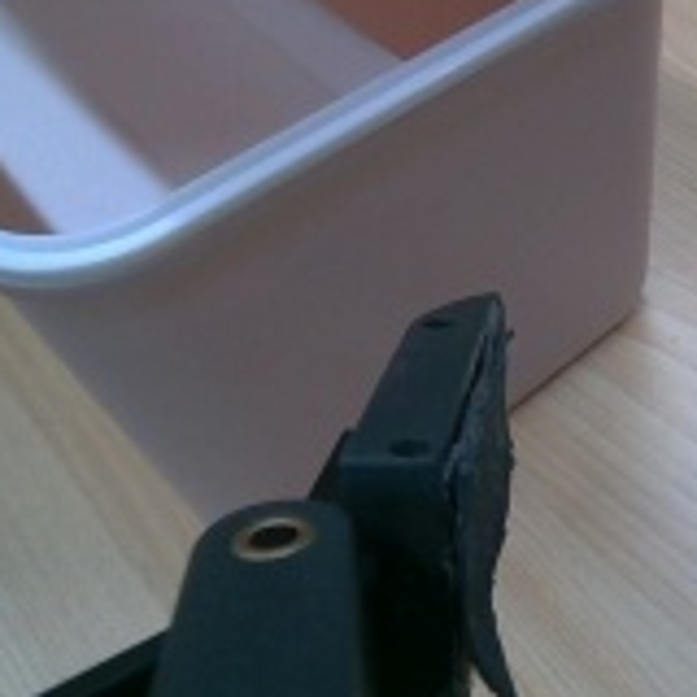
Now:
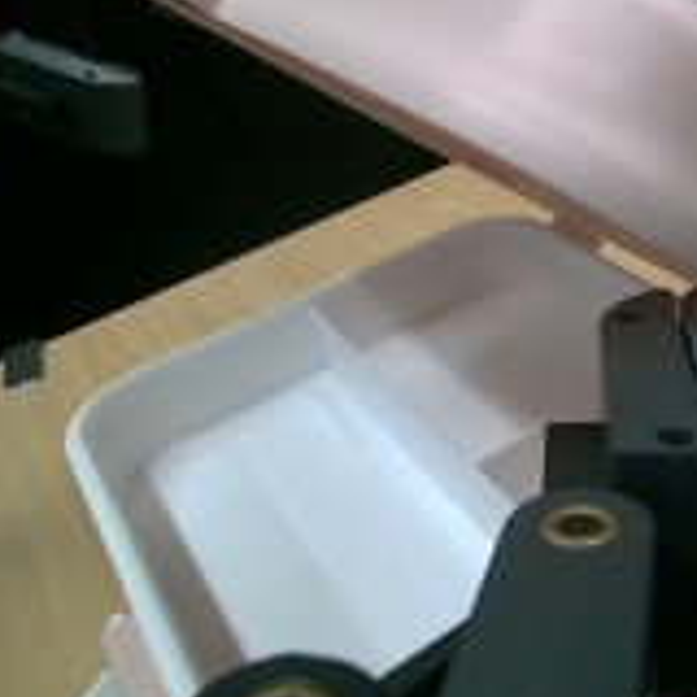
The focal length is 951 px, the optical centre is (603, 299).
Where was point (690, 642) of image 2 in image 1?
on the gripper
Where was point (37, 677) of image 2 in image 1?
out of view
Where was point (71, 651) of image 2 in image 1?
out of view
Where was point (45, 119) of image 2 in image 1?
out of view
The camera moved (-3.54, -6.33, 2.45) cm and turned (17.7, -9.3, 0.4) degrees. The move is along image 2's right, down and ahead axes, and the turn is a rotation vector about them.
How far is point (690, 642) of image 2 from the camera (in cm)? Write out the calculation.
Same point in image 1: it moves with the camera, so can't triangulate
Depth ≈ 8.0 cm
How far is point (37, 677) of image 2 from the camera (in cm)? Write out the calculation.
Same point in image 1: out of view, so can't triangulate
Depth ≈ 36.0 cm
